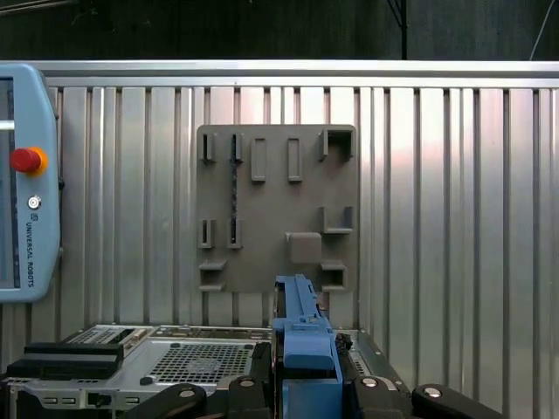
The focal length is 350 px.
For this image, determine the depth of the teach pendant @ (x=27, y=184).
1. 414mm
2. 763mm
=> 1
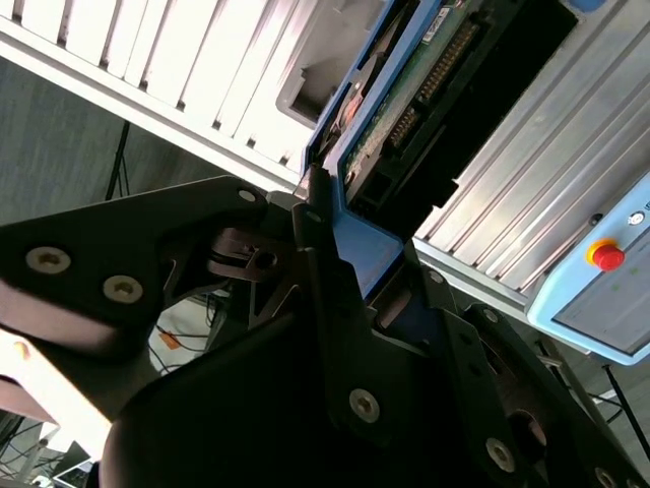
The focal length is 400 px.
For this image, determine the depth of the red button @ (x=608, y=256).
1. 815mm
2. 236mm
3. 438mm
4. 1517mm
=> 3
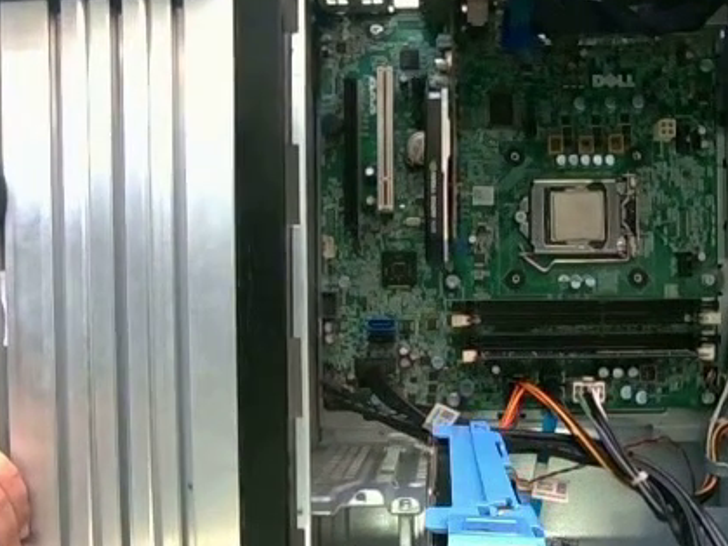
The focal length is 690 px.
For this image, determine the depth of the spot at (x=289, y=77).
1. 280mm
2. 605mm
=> 1
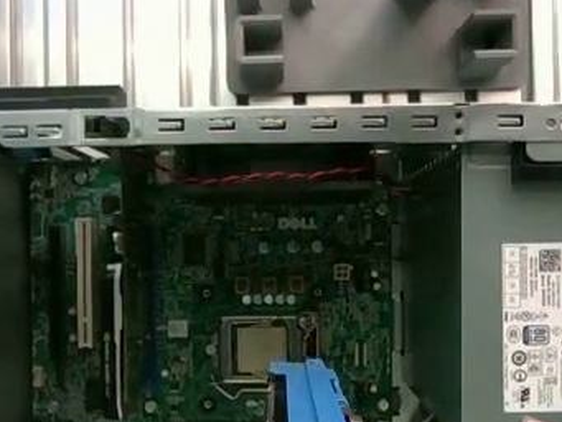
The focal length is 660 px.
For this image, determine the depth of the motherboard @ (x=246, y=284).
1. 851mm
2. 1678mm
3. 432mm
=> 3
